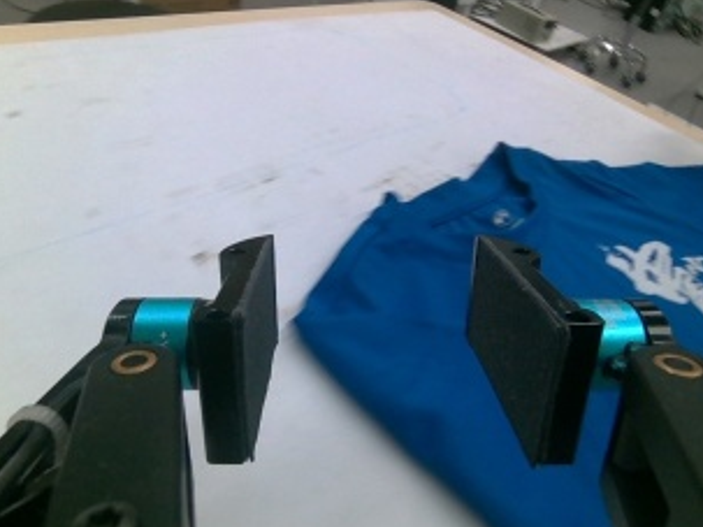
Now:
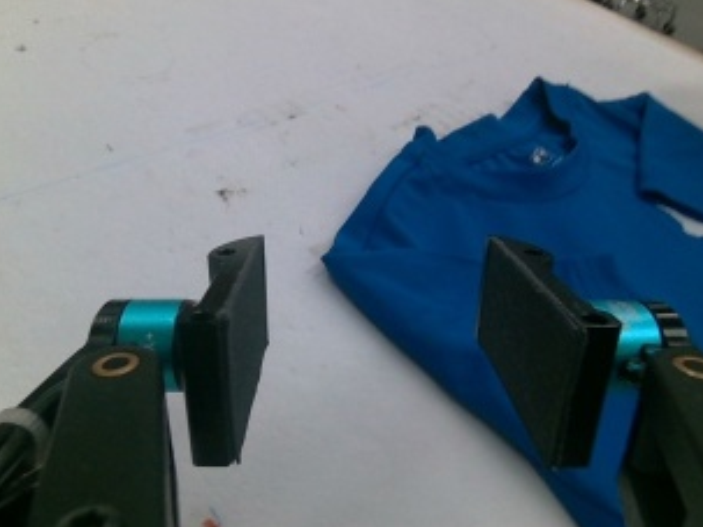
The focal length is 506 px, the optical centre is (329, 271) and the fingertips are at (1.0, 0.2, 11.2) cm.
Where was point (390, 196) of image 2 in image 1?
[358, 260]
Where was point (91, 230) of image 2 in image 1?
[73, 294]
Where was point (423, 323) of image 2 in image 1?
[385, 386]
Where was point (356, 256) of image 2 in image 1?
[324, 318]
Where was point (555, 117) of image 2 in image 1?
[517, 179]
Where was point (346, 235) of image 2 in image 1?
[316, 298]
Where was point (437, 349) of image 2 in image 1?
[399, 411]
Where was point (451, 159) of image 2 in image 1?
[417, 221]
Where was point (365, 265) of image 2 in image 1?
[332, 327]
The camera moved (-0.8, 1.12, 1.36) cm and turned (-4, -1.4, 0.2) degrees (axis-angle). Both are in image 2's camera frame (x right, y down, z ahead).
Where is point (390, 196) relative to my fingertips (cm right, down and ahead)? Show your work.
Same point in image 1: (358, 260)
Lens distortion: small
With the camera's turn undone = (358, 260) rotated by (4, 1.4, -0.2) degrees = (370, 224)
Disparity in y = 224 − 196 = 28 px
Pixels from centre = 224 − 271 = -47 px
Depth = (focal length × move down − pixels from centre × move ahead) / disparity = (506 × 1.12 − (-47) × 1.36) / 28 = (566.72 − (-63.92)) / 28 = 630.64 / 28 = 22.5 cm
Right of the camera = (x − centre x) × depth / focal length = (390 − 329) × 22.5 / 506 = 2.7 cm
Down from the camera = (y − centre y) × depth / focal length = (196 − 271) × 22.5 / 506 = -3.3 cm
Offset = (right, down, depth) − fingertips = (2.7, -3.3, 22.5) − (1.0, 0.2, 11.2) = (1.7, -3.5, 11.3) cm
Would the fingertips close on that exact spot? no
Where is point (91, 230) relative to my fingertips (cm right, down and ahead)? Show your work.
Same point in image 1: (73, 294)
Lens distortion: small
With the camera's turn undone = (73, 294) rotated by (4, 1.4, -0.2) degrees = (89, 259)
Disparity in y = 259 − 230 = 29 px
Pixels from centre = 259 − 271 = -12 px
Depth = (focal length × move down − pixels from centre × move ahead) / disparity = (506 × 1.12 − (-12) × 1.36) / 29 = (566.72 − (-16.32)) / 29 = 583.04 / 29 = 20.1 cm
Right of the camera = (x − centre x) × depth / focal length = (91 − 329) × 20.1 / 506 = -9.5 cm
Down from the camera = (y − centre y) × depth / focal length = (230 − 271) × 20.1 / 506 = -1.6 cm
Offset = (right, down, depth) − fingertips = (-9.5, -1.6, 20.1) − (1.0, 0.2, 11.2) = (-10.5, -1.8, 8.9) cm
Would the fingertips close on that exact spot? no
